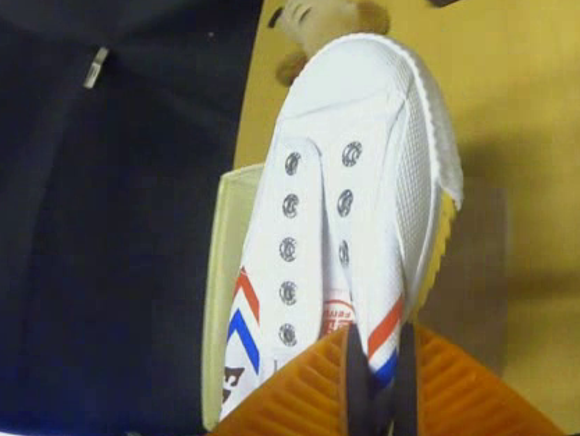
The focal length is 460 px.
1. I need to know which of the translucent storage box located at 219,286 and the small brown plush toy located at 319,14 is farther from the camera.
The small brown plush toy.
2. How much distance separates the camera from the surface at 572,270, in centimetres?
About 31.3cm.
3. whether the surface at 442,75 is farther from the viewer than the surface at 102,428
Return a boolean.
False
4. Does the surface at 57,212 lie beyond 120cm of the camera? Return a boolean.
False
